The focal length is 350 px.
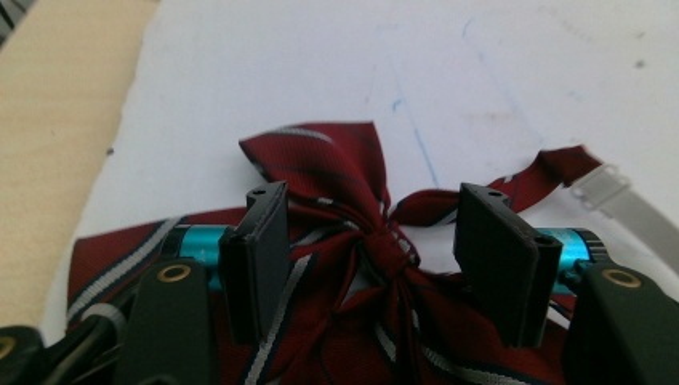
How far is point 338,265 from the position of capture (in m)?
0.099

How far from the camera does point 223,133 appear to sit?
15.6cm

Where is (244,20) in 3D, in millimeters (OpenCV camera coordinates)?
(-58, -106, 212)

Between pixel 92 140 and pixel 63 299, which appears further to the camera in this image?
pixel 92 140

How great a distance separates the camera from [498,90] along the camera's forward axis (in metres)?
0.180

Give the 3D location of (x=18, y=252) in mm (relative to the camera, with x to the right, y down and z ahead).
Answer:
(-117, 22, 125)

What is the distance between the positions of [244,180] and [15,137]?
0.376ft

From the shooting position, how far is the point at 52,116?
169 mm

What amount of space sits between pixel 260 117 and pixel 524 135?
12.4 centimetres

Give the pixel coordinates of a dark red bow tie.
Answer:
(345, 210)

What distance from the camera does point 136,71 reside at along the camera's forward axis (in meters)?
0.181

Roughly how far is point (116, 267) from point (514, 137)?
0.164 meters

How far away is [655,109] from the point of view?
0.177 metres

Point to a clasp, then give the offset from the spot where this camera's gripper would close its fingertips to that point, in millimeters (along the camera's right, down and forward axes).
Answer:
(617, 196), offset (89, -6, 8)

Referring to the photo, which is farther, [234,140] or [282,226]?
[234,140]

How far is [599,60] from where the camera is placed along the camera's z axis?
201mm

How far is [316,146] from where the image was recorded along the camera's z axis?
4.52 inches

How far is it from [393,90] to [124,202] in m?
0.131

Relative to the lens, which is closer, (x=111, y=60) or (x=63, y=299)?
(x=63, y=299)
